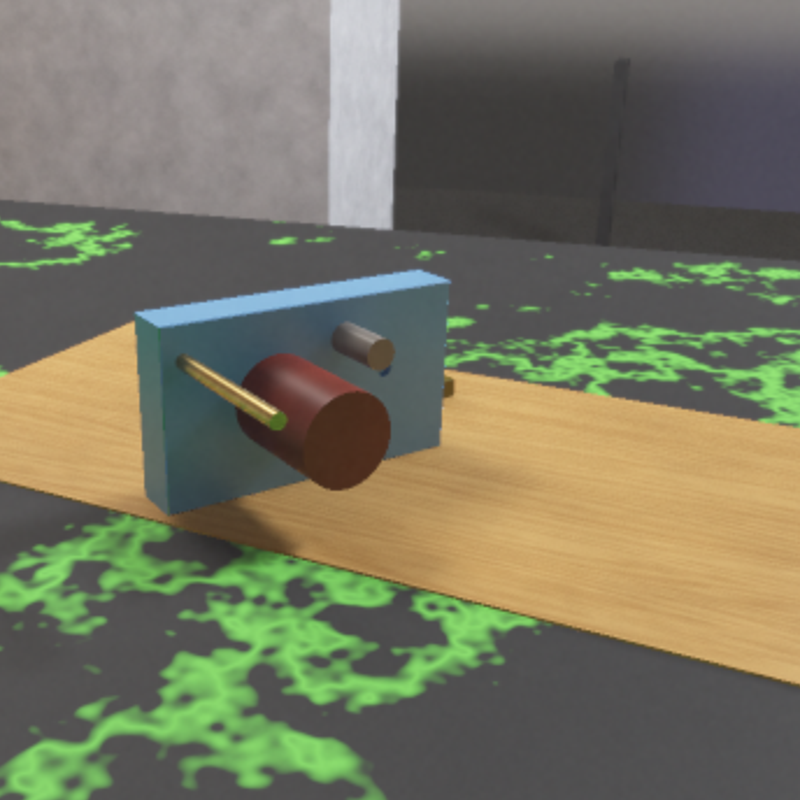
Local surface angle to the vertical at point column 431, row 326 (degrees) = 0°
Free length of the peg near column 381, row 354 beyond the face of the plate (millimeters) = 24mm
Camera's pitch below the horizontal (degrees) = 20°
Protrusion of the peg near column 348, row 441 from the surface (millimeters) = 47mm
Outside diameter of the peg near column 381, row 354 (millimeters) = 12mm
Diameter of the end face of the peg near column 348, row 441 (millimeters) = 35mm
